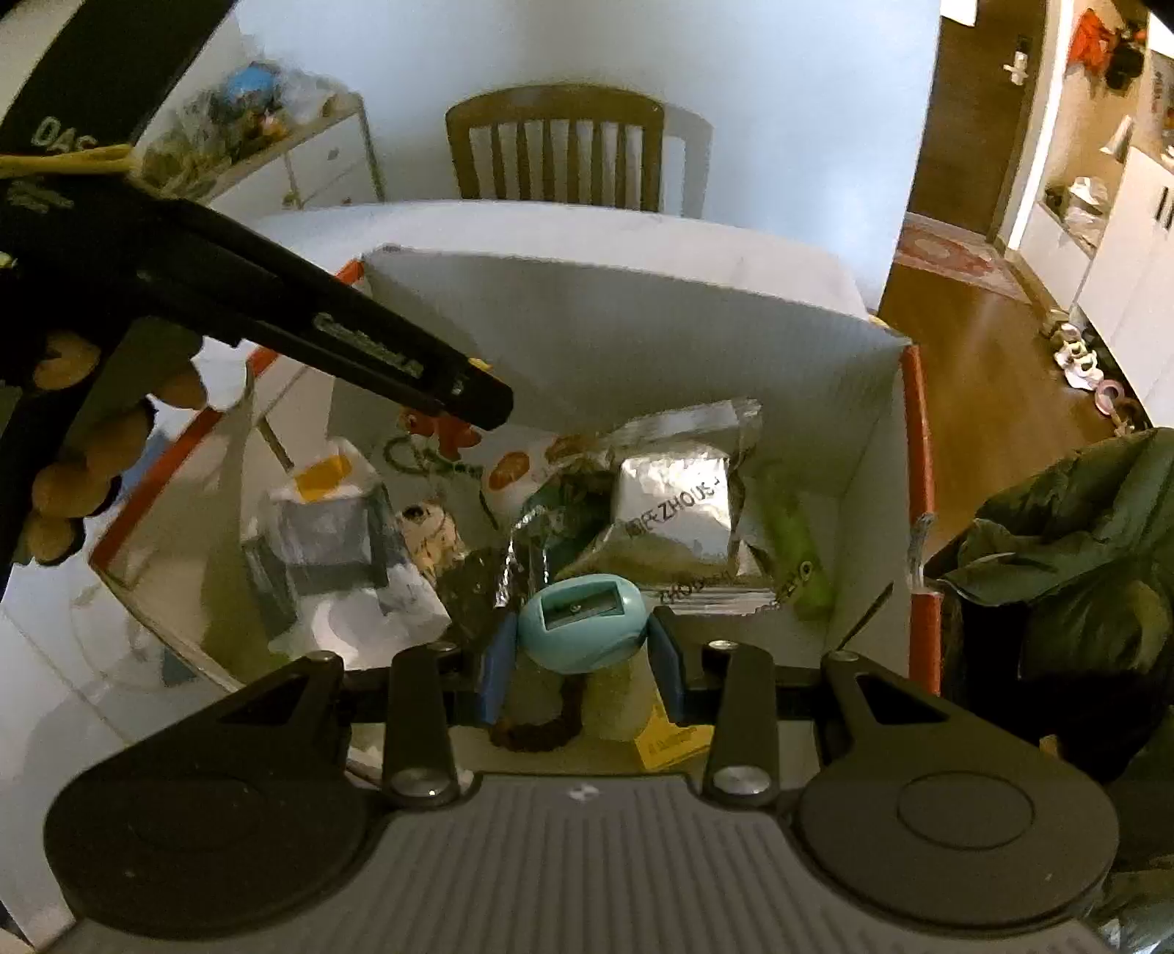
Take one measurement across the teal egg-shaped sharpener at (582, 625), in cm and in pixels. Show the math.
Real size ~ 2.3 cm
Edges: (571, 578), (594, 671)
Size in pixels = sqrt((594 - 571)**2 + (671 - 578)**2) = 96 px
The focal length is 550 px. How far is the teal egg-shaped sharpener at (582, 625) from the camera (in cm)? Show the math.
Distance from the camera = focal length * real size / size in pixels = 550 * 2.3 / 96 = 13.2 cm
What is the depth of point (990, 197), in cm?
187.1
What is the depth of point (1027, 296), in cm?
175.7
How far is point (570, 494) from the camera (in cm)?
22.7
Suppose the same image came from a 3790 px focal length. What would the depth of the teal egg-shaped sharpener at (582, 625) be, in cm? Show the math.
Distance from the camera = focal length * real size / size in pixels = 3790 * 2.3 / 96 = 90.8 cm
